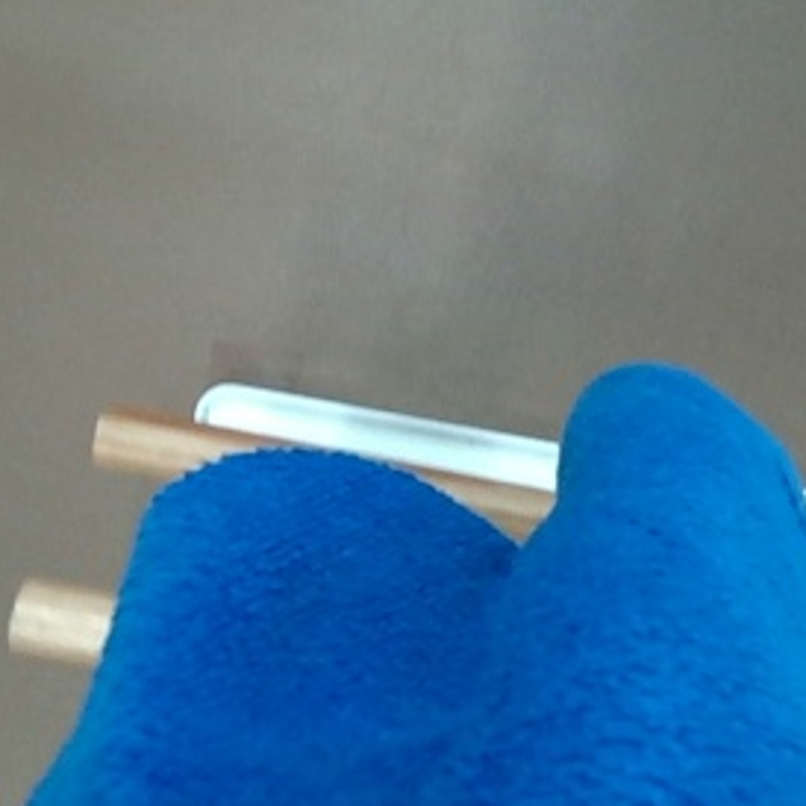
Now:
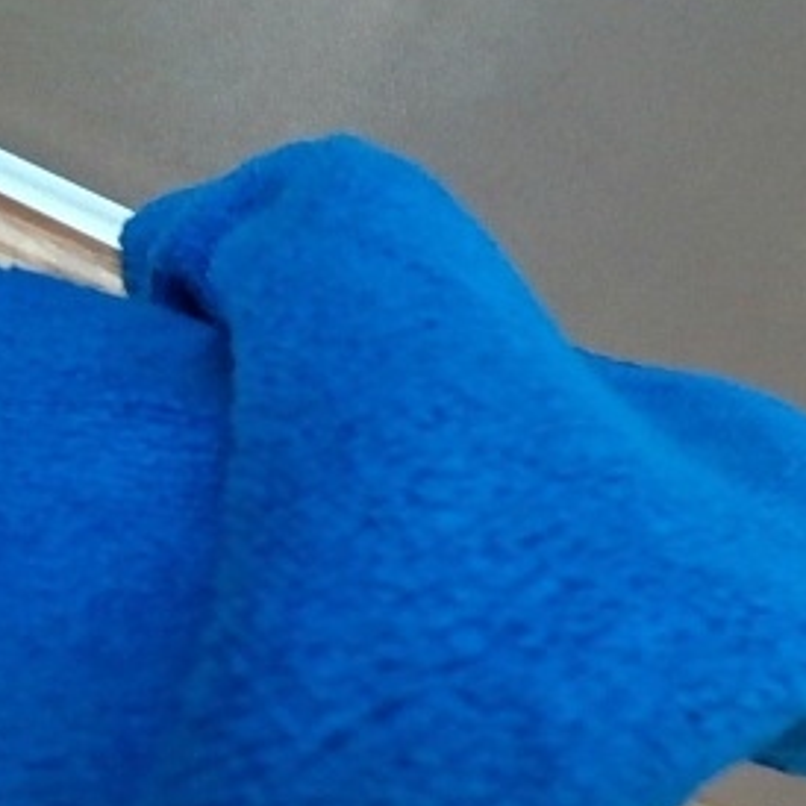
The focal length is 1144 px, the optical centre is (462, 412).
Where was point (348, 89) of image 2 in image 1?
[575, 280]
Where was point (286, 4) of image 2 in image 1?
[511, 229]
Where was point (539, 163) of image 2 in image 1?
[739, 292]
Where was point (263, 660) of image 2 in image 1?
moved
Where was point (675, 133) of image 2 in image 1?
out of view
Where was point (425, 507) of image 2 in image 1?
moved
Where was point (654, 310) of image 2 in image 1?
out of view
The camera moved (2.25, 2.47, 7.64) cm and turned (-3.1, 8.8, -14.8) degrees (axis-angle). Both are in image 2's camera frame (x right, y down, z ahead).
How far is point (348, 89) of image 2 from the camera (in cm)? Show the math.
In image 1: (575, 280)
Lens distortion: small
With the camera's turn undone = (575, 280) rotated by (3.1, -8.8, 14.8) degrees = (439, 229)
Shift in y = 229 - 89 = 140 px
Pixels from centre = 229 - 412 = -183 px
Depth = (focal length * move down - pixels from centre * move ahead) / shift = (1144 * 2.47 - (-183) * 7.64) / 140 = (2825.68 - (-1398.12)) / 140 = 4223.8 / 140 = 30.2 cm
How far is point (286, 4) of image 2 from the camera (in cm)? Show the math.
In image 1: (511, 229)
Lens distortion: small
With the camera's turn undone = (511, 229) rotated by (3.1, -8.8, 14.8) degrees = (390, 161)
Shift in y = 161 - 4 = 157 px
Pixels from centre = 161 - 412 = -251 px
Depth = (focal length * move down - pixels from centre * move ahead) / shift = (1144 * 2.47 - (-251) * 7.64) / 157 = (2825.68 - (-1917.64)) / 157 = 4743.32 / 157 = 30.2 cm
